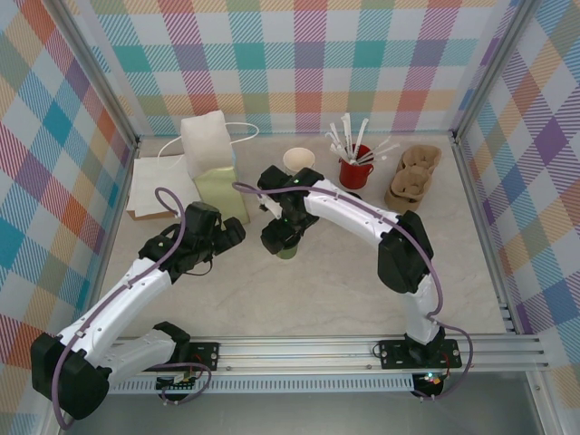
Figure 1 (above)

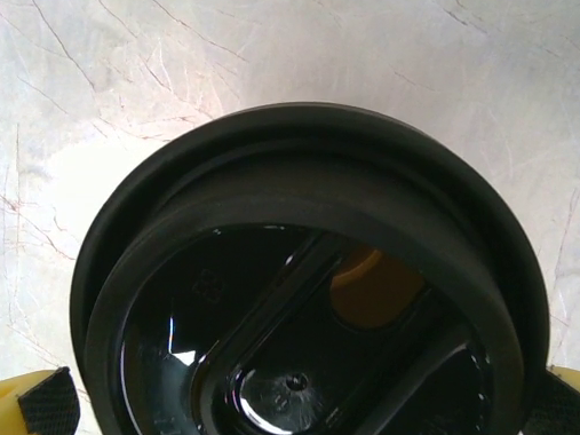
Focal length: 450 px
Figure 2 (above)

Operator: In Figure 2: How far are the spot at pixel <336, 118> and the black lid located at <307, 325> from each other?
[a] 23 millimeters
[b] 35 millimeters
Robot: b
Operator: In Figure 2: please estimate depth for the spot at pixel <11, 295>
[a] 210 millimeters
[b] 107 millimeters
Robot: a
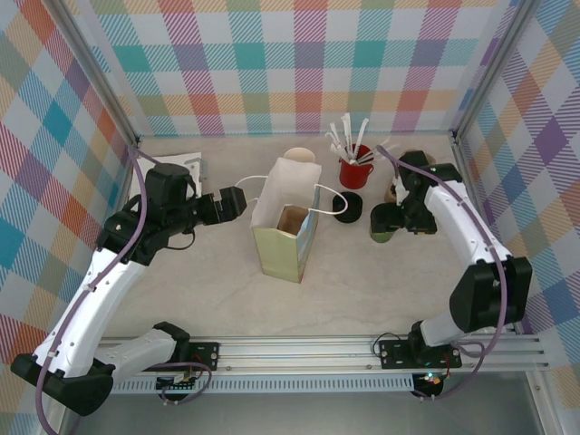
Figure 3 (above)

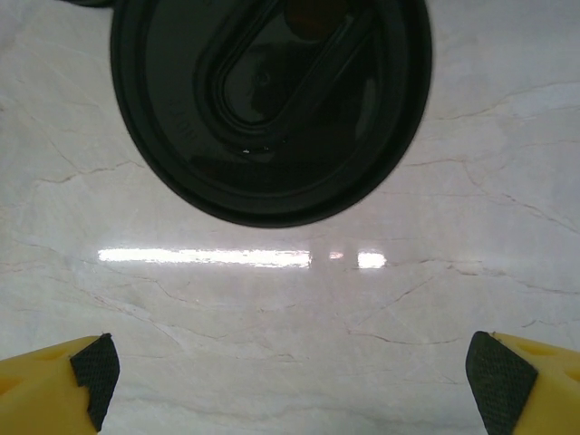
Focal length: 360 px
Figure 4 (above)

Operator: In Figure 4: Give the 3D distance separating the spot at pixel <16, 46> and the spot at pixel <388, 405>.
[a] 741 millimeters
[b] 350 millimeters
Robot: b
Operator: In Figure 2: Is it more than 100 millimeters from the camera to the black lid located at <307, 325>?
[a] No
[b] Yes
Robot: a
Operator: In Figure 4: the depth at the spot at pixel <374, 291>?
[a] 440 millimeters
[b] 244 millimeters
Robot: b
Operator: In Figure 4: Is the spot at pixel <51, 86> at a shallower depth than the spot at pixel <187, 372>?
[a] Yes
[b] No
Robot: a
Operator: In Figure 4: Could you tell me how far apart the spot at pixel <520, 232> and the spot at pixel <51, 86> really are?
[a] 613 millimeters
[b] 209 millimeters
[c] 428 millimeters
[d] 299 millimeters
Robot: d
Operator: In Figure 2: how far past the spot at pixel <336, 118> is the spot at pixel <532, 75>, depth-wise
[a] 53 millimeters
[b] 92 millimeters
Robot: b
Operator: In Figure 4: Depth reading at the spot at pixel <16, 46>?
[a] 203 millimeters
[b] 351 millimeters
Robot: a
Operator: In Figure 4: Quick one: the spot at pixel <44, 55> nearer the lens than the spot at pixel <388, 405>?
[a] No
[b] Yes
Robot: b
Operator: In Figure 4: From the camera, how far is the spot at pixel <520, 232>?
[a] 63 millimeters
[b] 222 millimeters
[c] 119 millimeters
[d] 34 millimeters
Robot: b
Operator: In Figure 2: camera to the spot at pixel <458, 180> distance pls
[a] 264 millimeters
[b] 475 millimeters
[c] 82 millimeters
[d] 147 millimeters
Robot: c
